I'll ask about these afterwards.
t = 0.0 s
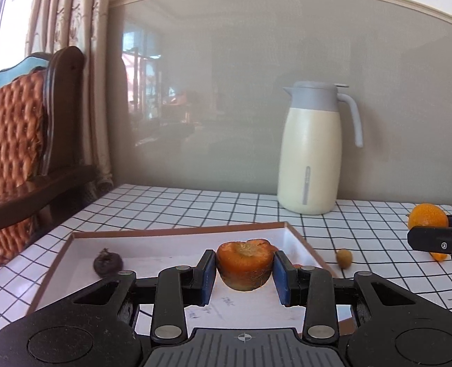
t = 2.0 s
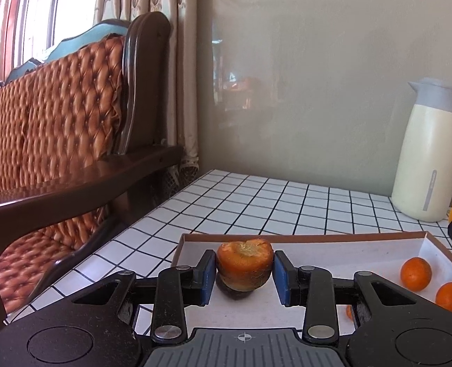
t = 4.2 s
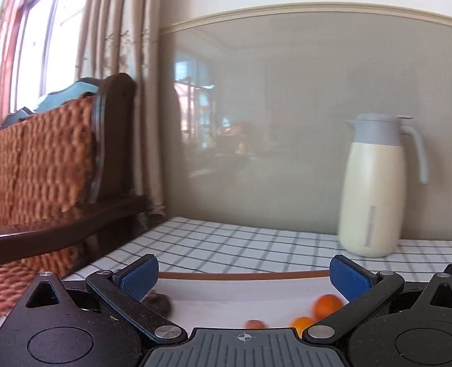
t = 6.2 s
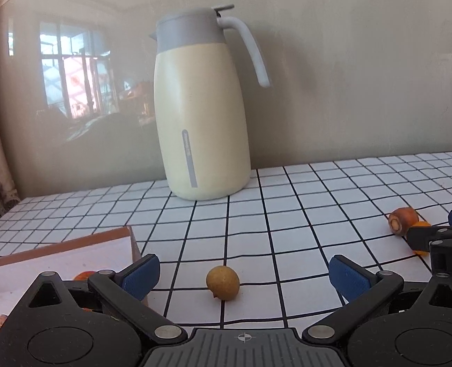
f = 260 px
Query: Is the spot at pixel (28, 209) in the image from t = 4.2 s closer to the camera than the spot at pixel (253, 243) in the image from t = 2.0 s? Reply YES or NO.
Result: NO
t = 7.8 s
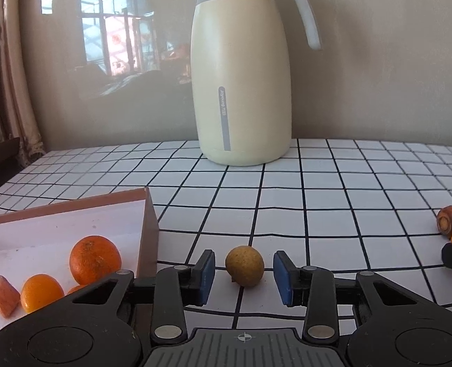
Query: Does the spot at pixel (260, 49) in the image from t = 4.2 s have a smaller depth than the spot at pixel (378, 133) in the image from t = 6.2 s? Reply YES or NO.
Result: NO
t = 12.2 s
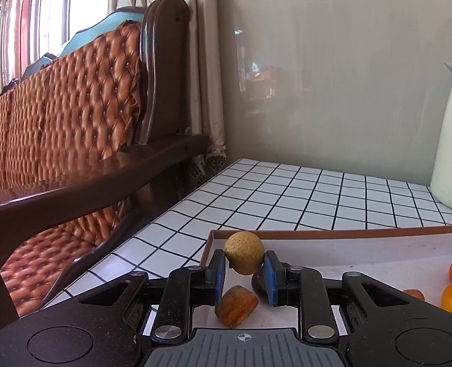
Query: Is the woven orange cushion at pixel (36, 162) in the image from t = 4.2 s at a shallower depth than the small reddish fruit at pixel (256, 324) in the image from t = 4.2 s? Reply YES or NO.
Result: NO
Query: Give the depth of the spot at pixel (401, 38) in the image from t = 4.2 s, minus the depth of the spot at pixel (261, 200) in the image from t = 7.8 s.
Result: 185 mm
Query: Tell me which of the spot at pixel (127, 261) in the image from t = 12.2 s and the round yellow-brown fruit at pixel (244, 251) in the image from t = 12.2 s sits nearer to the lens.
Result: The round yellow-brown fruit at pixel (244, 251) in the image from t = 12.2 s
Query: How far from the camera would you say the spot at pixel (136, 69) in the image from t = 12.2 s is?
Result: Around 490 mm
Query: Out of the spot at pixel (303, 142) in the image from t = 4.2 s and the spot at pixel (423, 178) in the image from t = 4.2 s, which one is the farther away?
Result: The spot at pixel (303, 142) in the image from t = 4.2 s
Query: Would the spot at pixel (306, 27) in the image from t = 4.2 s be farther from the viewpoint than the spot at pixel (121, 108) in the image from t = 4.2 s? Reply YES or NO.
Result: NO
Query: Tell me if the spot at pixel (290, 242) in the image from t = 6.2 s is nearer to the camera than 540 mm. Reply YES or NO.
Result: YES
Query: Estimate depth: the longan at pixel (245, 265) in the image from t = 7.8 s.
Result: Around 164 mm
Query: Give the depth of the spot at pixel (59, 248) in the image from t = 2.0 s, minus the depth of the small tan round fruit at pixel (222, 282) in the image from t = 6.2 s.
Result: 398 mm
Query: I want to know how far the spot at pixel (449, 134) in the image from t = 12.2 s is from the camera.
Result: Around 324 mm
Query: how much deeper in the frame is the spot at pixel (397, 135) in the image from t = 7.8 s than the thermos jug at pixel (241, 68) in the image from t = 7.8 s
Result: Around 116 mm
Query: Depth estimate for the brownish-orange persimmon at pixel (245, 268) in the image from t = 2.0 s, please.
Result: Around 133 mm
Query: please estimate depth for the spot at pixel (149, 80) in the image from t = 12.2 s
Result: Around 496 mm
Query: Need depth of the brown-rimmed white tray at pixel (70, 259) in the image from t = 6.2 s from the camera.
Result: Around 224 mm
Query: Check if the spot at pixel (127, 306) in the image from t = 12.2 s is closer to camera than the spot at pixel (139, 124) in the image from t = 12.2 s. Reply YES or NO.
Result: YES
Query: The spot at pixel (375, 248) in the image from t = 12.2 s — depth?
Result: Around 240 mm
